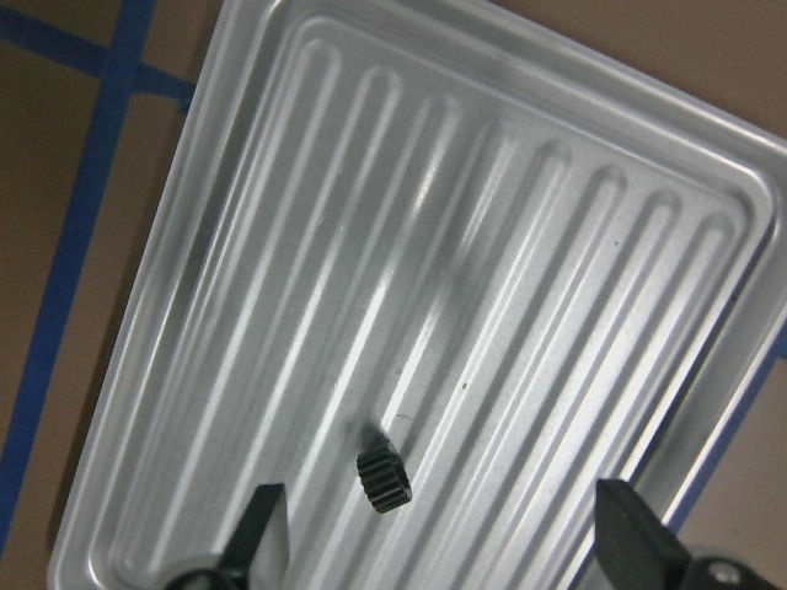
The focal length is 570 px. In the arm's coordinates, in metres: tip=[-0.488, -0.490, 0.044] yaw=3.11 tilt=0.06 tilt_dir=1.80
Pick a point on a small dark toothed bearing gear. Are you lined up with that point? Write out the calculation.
Small dark toothed bearing gear: at (381, 467)
Where the gripper would land: (427, 433)
Offset right in the picture ≈ -0.016 m
Offset up in the picture ≈ -0.005 m
Picture right, in the arm's axes = (cos(yaw), sin(yaw)) = (cos(3.11), sin(3.11)) = (-1.000, 0.032)
Picture up, in the arm's axes = (-sin(yaw), cos(yaw)) = (-0.032, -1.000)
Move = offset right × picture right + offset up × picture up = -0.016 × (-1.000, 0.032) + (-0.005) × (-0.032, -1.000) = (0.016, 0.004) m
Goal = tip + move = (-0.488, -0.490) + (0.016, 0.004) = (-0.472, -0.486) m
Distance to move = √(0.016² + 0.004²) = 0.016 m
Lined up (within 0.02 m)? 0.016 < 0.02, so yes
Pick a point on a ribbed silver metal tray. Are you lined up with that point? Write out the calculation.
Ribbed silver metal tray: at (444, 230)
Where the gripper would land: (427, 433)
Offset right in the picture ≈ 0.007 m
Offset up in the picture ≈ 0.073 m
Picture right, in the arm's axes = (cos(yaw), sin(yaw)) = (cos(3.11), sin(3.11)) = (-1.000, 0.032)
Picture up, in the arm's axes = (-sin(yaw), cos(yaw)) = (-0.032, -1.000)
Move = offset right × picture right + offset up × picture up = 0.007 × (-1.000, 0.032) + 0.073 × (-0.032, -1.000) = (-0.009, -0.073) m
Goal = tip + move = (-0.488, -0.490) + (-0.009, -0.073) = (-0.497, -0.563) m
Distance to move = √((-0.009)² + (-0.073)²) = 0.074 m
Lined up (within 0.02 m)? 0.074 ≥ 0.02, so no
